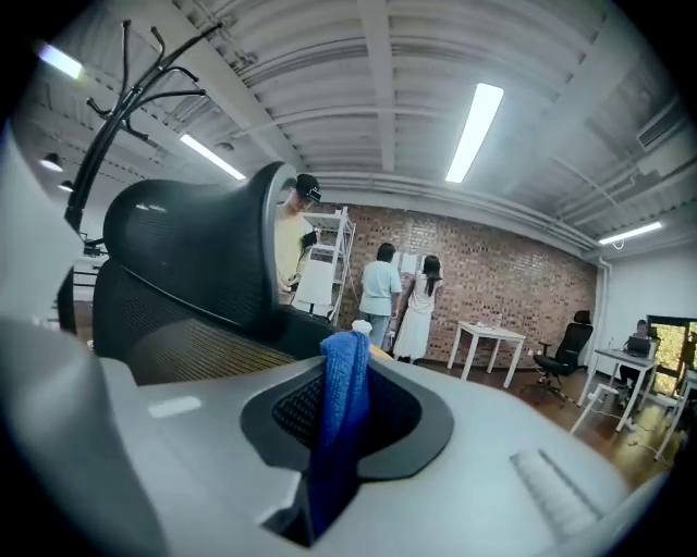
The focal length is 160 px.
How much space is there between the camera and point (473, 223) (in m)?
2.275

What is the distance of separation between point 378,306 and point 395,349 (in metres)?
0.825

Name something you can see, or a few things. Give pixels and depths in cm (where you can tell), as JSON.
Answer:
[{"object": "headrest", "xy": [195, 250]}, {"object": "blue cloth", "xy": [343, 403], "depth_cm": 7.9}]

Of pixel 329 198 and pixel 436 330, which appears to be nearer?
pixel 436 330

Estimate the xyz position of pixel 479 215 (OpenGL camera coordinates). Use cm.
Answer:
(209.6, 98.1, -219.5)

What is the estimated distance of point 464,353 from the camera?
6.904 feet

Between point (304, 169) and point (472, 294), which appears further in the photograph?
point (304, 169)

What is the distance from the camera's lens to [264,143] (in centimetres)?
172.7

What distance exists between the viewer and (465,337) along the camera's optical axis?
2125 mm

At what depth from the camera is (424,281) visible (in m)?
2.154

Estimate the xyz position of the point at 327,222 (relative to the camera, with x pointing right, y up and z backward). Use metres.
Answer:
(-0.365, 0.817, -2.422)

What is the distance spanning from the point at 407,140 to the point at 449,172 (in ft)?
2.498

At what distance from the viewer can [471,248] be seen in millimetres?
2264

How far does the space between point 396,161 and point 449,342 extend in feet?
9.472

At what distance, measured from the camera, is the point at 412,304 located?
7.339 feet

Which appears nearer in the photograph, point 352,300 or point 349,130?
point 349,130

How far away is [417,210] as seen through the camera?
2.471 metres

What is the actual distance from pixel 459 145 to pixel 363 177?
1481 millimetres
